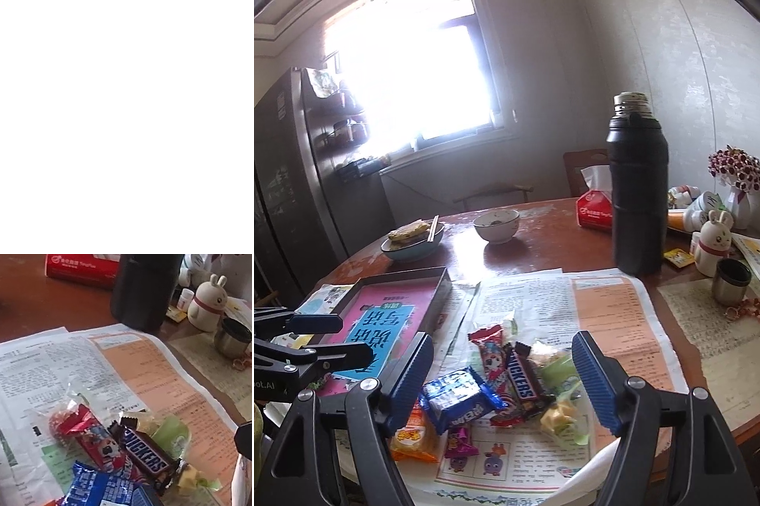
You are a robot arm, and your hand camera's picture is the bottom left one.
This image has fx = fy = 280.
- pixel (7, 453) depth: 250 mm
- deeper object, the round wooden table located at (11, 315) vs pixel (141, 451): the round wooden table located at (11, 315)
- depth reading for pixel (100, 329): 455 mm
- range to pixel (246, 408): 423 mm
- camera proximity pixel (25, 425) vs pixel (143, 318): pixel (25, 425)
